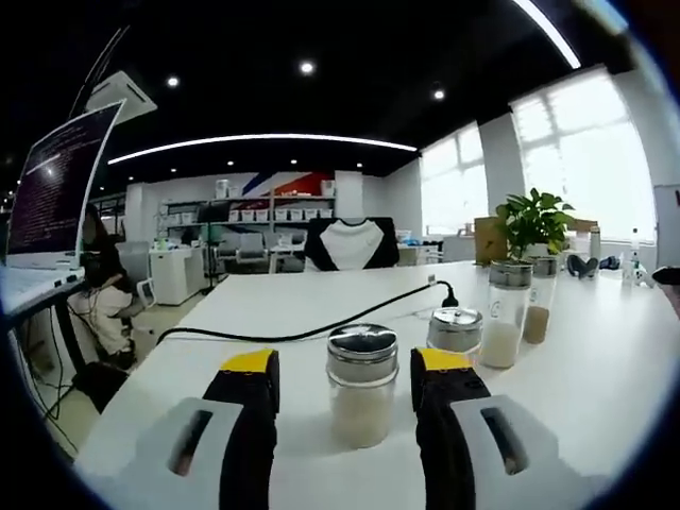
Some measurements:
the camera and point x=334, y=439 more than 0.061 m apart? Yes.
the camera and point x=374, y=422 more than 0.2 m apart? No.
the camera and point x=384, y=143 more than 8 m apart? No.
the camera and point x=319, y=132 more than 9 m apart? No.
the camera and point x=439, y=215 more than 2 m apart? Yes.
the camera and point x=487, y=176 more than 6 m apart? No.
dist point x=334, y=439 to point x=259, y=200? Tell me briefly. approx 5.17 m
